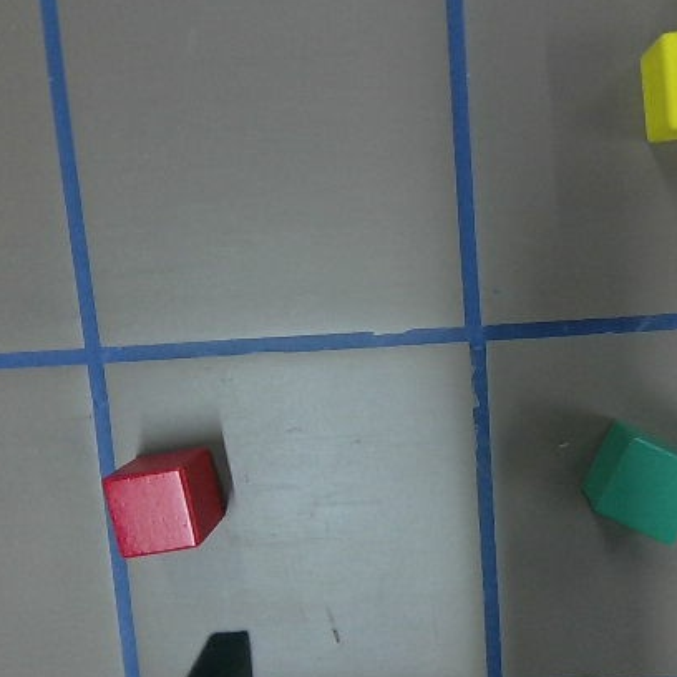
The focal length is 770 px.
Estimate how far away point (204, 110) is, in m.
0.458
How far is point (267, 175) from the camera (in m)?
0.463
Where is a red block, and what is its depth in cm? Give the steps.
Pixel: (163, 498)
Endpoints: (111, 514), (220, 489)
Apparent size = √((220 − 111)² + (514 − 489)²) = 112 px
Actual size ≈ 6.5 cm
Depth = focal length × actual size ÷ apparent size = 770 × 6.5 ÷ 112 = 44.7 cm
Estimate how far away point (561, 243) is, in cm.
46.6
